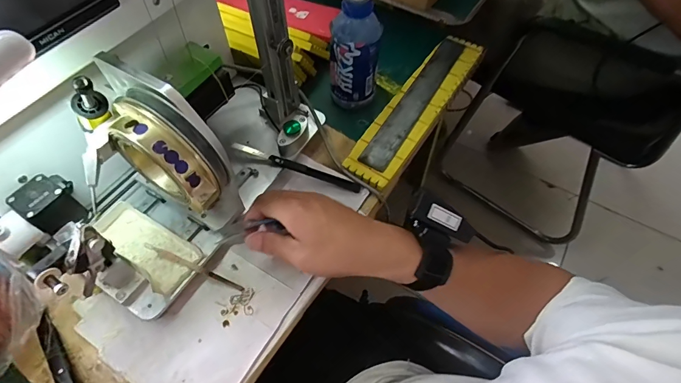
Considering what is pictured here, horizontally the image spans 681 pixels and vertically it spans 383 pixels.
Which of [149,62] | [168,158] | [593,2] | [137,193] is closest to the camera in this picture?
[168,158]

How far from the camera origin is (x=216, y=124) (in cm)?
53.2

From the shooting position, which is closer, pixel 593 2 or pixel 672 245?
pixel 593 2

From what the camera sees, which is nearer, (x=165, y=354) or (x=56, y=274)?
(x=56, y=274)

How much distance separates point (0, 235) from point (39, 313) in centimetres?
9.6

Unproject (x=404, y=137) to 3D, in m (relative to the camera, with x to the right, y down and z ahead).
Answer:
(0.092, -0.078, 0.545)

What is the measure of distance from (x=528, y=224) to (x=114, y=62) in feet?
3.788

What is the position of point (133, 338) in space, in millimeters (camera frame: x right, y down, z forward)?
(-222, 157, 404)

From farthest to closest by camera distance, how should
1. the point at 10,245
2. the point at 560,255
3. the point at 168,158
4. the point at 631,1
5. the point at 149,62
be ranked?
the point at 560,255 > the point at 631,1 > the point at 149,62 > the point at 10,245 > the point at 168,158

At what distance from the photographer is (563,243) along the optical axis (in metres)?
1.135

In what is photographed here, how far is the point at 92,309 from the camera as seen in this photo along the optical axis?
1.382 feet

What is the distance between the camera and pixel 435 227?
387mm

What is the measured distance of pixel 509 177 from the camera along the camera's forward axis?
1362 mm

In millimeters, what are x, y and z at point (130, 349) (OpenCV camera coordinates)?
(-222, 167, 399)

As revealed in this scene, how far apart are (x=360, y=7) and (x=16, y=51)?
0.353 meters

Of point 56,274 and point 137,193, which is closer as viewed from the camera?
point 56,274

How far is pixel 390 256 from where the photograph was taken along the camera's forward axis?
1.188 ft

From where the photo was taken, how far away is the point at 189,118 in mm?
322

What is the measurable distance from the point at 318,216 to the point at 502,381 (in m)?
0.212

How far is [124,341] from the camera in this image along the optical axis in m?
0.403

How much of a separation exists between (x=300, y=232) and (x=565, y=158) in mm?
1072

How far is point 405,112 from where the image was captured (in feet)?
1.833

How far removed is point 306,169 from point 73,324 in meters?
0.313
